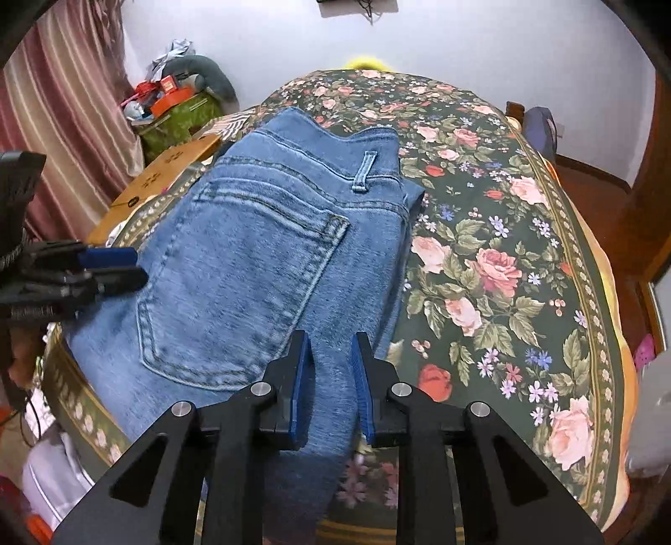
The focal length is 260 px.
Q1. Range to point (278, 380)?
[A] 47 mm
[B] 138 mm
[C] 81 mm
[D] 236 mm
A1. C

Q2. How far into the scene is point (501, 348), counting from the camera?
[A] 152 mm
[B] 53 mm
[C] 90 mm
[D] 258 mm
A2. A

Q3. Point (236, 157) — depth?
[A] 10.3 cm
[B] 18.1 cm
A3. B

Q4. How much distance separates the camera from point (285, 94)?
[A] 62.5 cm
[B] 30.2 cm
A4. A

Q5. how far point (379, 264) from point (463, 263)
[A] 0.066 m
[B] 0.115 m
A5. B

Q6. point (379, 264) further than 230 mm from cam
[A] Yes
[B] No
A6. B

